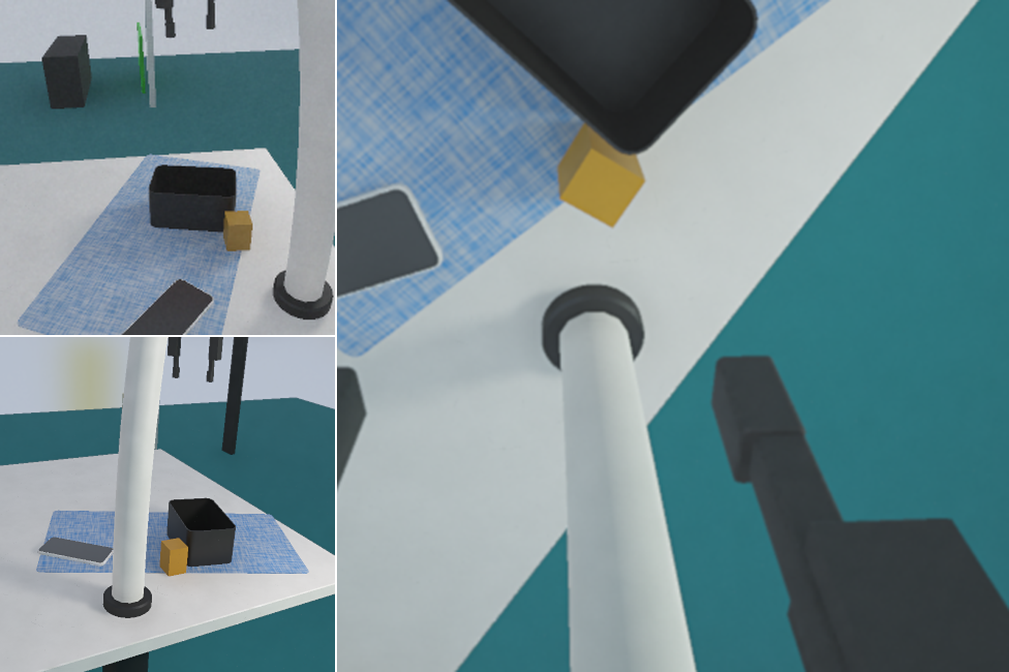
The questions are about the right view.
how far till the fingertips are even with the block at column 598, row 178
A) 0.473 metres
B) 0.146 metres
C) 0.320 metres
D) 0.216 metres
C
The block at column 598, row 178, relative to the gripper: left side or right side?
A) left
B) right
B
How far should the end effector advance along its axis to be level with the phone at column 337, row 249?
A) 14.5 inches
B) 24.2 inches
A
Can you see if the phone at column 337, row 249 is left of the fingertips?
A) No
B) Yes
B
